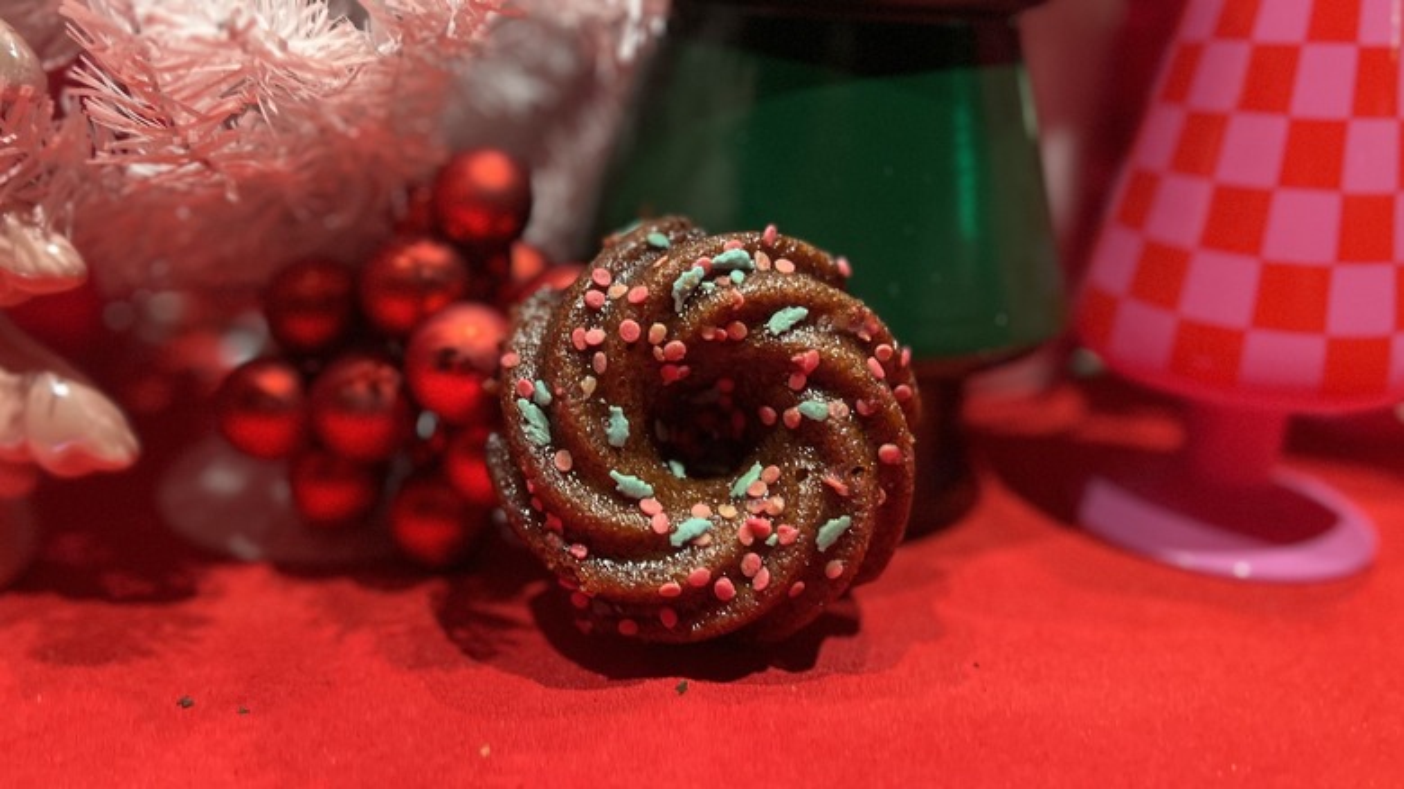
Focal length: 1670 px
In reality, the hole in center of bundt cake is two centimetres wide.
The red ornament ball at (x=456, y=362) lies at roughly thirty-six centimetres from the camera.
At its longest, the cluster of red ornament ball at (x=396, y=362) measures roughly ten centimetres.
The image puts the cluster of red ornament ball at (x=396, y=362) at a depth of thirty-nine centimetres.
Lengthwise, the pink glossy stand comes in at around seven centimetres.
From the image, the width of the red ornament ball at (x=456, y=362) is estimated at three centimetres.
